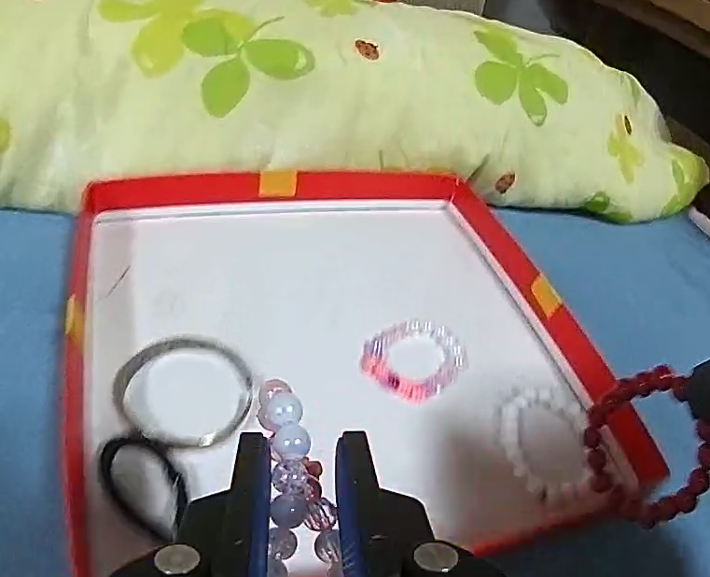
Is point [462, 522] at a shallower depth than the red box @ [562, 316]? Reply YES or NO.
YES
